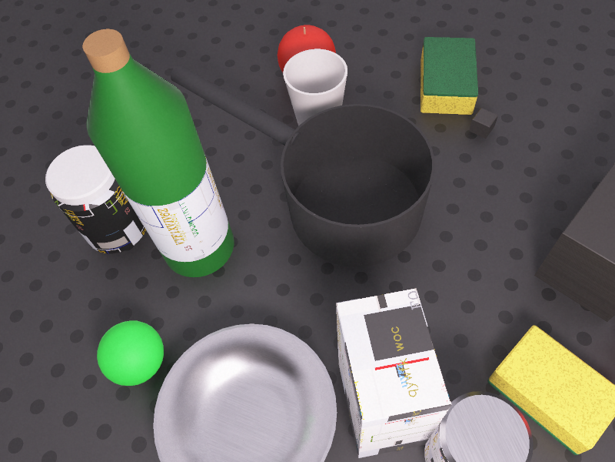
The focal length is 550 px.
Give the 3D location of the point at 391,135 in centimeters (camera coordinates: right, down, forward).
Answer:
(10.3, -11.7, 67.6)

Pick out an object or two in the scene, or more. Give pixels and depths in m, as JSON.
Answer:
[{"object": "sponge", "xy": [556, 390], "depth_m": 0.529}, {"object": "block", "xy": [483, 122], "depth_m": 0.720}, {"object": "bowl", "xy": [246, 400], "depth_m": 0.577}]

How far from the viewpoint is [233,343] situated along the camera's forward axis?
0.58 meters

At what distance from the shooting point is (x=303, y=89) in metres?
0.74

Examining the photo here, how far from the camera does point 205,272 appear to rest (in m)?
0.65

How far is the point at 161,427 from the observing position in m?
0.53

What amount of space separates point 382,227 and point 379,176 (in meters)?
0.15

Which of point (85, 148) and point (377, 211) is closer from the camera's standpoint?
point (85, 148)

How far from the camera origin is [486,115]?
0.72 metres

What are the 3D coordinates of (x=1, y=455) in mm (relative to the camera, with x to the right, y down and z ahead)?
(-314, 230, 568)

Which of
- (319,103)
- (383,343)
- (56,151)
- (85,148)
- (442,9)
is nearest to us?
(383,343)

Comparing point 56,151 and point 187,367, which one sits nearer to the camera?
point 187,367

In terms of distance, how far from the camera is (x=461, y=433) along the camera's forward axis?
448 mm

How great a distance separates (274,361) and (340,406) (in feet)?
0.27

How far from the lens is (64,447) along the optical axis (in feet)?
1.86

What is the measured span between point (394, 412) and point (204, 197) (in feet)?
0.92

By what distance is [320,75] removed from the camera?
73.3cm

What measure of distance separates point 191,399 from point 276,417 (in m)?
0.09
